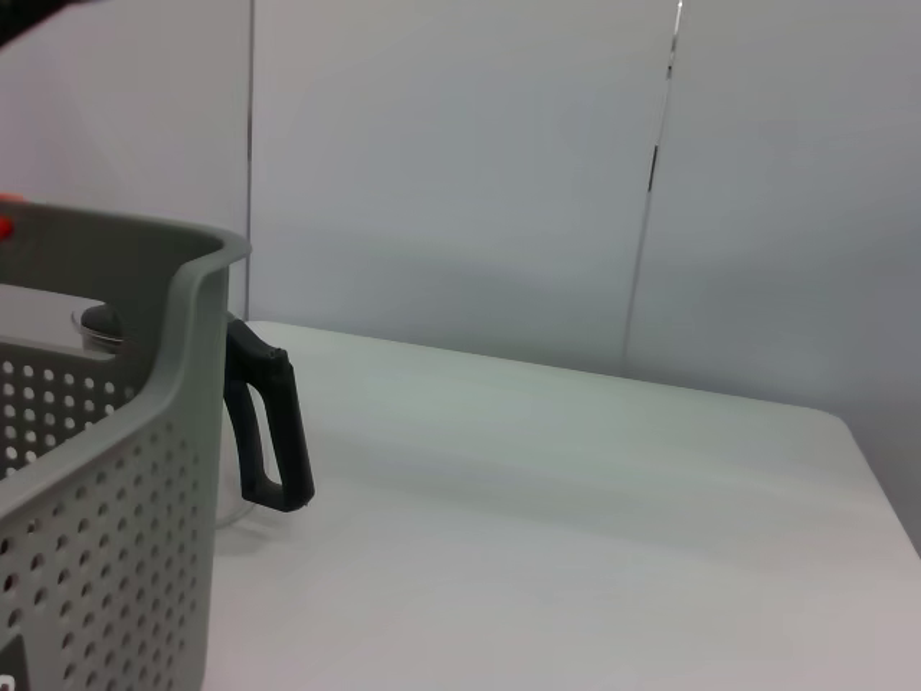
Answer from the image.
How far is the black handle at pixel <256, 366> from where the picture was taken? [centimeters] 46.3
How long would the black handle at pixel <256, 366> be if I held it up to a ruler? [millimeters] 103
